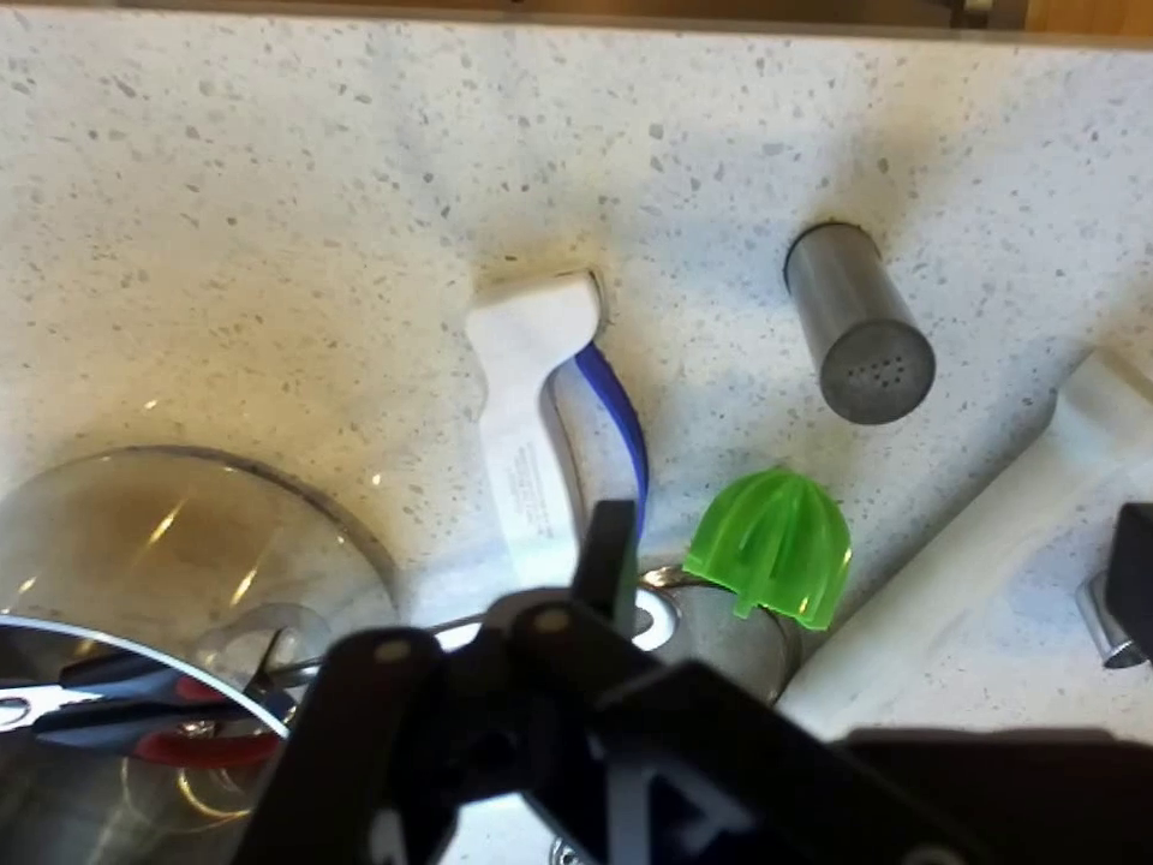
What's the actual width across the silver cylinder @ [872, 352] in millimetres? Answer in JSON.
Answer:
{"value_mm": 28}
